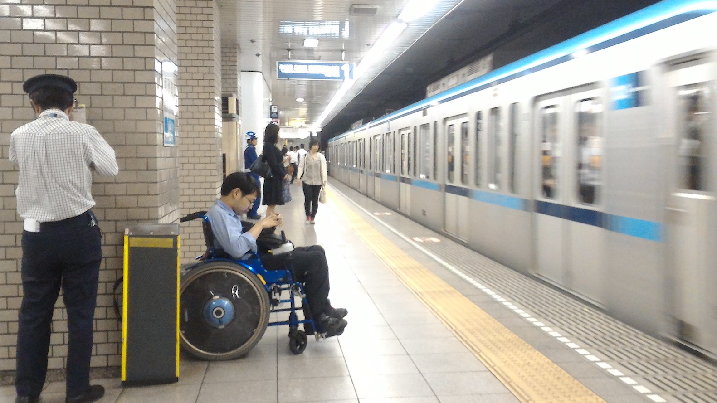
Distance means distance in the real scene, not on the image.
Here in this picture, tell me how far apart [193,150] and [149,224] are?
215 inches

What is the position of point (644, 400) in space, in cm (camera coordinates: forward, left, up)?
(340, -156, -108)

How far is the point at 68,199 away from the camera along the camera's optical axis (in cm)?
330

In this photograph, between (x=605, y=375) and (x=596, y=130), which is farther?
(x=596, y=130)

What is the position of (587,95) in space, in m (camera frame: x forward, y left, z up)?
(5.07, -1.88, 0.87)

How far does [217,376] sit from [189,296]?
522 mm

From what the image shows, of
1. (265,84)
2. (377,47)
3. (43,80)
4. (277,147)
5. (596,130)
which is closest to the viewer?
(43,80)

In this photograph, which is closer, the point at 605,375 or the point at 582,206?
the point at 605,375

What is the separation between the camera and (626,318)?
4.64m

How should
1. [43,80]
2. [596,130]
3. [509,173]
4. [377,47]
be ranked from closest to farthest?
1. [43,80]
2. [596,130]
3. [509,173]
4. [377,47]

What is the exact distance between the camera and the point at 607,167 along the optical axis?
15.4ft

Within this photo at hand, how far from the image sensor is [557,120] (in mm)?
5660

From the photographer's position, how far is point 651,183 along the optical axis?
13.5ft

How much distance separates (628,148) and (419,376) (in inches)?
86.3

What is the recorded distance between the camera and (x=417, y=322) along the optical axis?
5033 mm

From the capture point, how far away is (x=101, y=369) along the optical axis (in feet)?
12.8

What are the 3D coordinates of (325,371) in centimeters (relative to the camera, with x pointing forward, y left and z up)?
(397, 20, -107)

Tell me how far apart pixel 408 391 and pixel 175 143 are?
235 centimetres

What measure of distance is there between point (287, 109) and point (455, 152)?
25213 mm

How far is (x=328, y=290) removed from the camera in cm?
440

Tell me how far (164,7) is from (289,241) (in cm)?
184

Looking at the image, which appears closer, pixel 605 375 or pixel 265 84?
pixel 605 375

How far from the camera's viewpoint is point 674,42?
3.89 m
